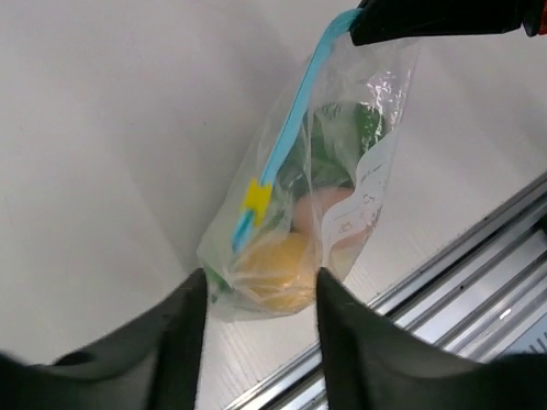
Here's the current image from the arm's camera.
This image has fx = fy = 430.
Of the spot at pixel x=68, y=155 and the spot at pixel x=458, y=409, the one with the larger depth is the spot at pixel x=68, y=155.
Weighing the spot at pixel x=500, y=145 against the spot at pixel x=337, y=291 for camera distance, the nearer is the spot at pixel x=337, y=291.
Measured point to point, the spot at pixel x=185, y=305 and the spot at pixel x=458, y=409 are 7.4 cm apart.
